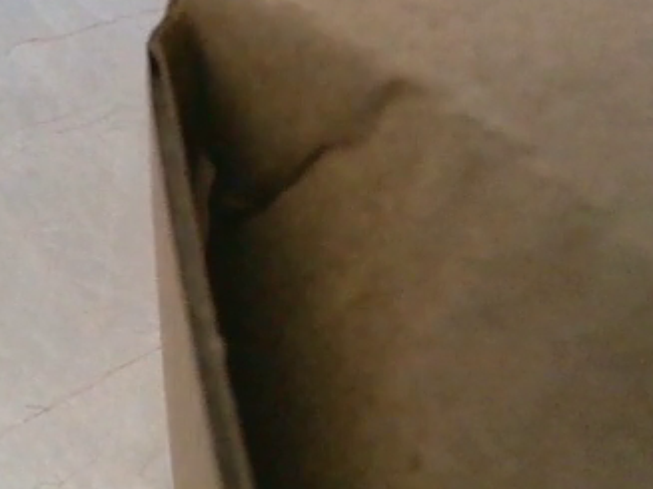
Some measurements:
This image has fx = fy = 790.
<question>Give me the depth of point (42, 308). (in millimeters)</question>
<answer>~266 millimetres</answer>
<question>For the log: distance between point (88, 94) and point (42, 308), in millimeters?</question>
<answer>~77 millimetres</answer>
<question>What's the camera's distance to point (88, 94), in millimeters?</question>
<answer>~270 millimetres</answer>
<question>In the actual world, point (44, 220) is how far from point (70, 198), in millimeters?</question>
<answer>~12 millimetres</answer>
